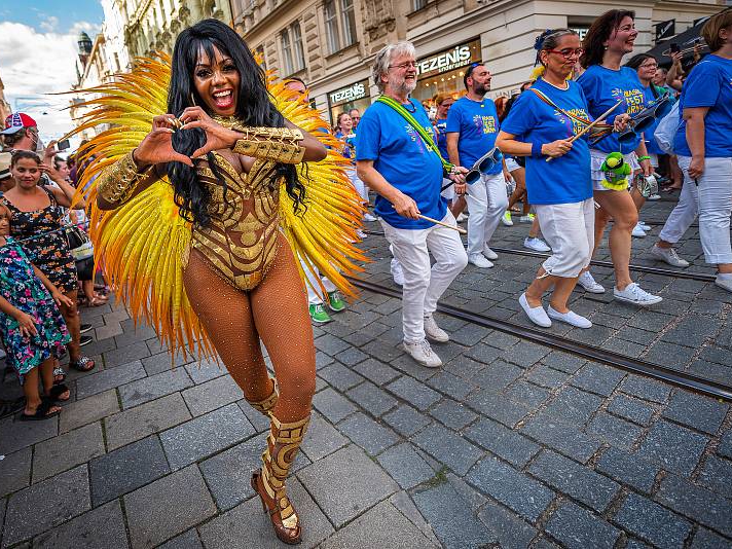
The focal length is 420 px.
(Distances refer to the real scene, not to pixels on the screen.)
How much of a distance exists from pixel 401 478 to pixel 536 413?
37.2 inches

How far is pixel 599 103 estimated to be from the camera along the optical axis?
3.68 meters

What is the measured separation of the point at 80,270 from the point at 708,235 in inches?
264

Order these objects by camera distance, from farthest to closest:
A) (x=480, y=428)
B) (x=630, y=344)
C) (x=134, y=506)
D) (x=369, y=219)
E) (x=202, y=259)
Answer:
(x=369, y=219)
(x=630, y=344)
(x=480, y=428)
(x=134, y=506)
(x=202, y=259)

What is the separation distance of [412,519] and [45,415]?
2.75m

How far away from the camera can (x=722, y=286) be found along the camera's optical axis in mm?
3904

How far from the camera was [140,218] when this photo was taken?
2.02m

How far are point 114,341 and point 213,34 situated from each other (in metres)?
3.74

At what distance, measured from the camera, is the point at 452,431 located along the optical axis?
2469 millimetres

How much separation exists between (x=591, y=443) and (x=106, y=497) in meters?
2.56

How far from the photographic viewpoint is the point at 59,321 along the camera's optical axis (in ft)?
10.5

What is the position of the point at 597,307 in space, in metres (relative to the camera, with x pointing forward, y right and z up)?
(3.89, 2.08, -0.30)

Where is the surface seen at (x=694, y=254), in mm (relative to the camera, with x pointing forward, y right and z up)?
(4906, 3689, 226)

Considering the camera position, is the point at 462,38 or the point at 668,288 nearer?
the point at 668,288

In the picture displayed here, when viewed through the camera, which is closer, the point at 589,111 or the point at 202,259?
the point at 202,259

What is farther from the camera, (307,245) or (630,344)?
(630,344)

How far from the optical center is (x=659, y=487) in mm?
1974

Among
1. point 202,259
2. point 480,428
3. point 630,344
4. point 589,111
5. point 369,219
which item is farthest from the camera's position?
point 369,219

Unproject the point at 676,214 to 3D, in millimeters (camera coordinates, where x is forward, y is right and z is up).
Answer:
(4502, 3211, 623)

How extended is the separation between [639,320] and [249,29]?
26.2m

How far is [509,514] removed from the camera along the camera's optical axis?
1.90 meters

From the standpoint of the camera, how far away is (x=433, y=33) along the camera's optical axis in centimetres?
1384

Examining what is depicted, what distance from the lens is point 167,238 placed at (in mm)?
2007
